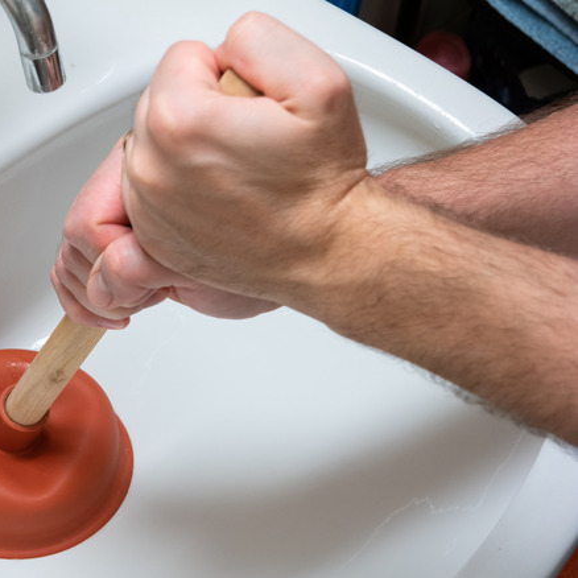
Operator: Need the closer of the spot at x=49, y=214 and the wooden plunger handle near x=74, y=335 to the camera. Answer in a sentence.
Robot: Comparing how far the spot at x=49, y=214 and the wooden plunger handle near x=74, y=335 are from the camera, the nearer is the wooden plunger handle near x=74, y=335.
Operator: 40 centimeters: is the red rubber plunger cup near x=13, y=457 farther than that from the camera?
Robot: yes
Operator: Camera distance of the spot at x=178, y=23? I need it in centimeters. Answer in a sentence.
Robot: The spot at x=178, y=23 has a depth from the camera of 99.7 centimeters.
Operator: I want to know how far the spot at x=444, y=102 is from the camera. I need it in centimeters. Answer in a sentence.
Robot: From where the picture was taken, the spot at x=444, y=102 is about 95.9 centimeters away.
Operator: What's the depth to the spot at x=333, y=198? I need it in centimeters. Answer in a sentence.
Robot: The distance between the lens and the spot at x=333, y=198 is 70.5 centimeters.
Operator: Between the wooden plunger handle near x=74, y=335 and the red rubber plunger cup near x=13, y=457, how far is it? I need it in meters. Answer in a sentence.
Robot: Measured point to point, the red rubber plunger cup near x=13, y=457 and the wooden plunger handle near x=74, y=335 are 0.124 meters apart.
